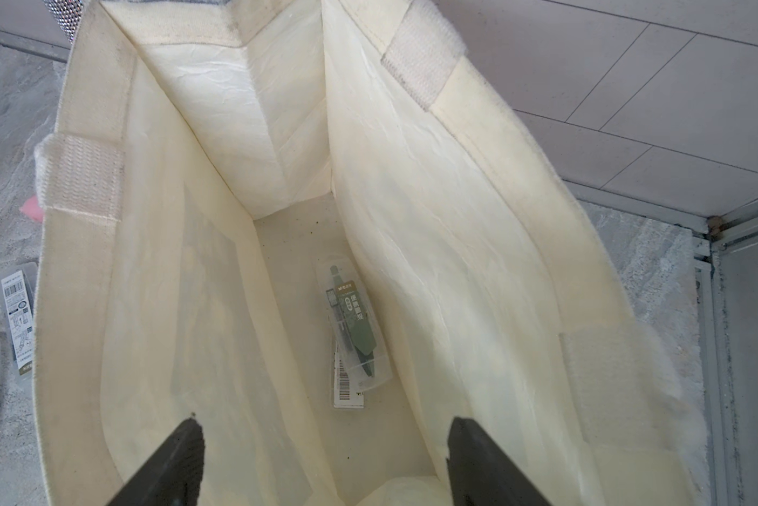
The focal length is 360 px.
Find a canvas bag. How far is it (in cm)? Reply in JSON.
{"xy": [286, 119], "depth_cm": 28.5}
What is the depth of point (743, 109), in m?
0.341
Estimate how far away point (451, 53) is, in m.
0.172
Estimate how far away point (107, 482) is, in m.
0.143
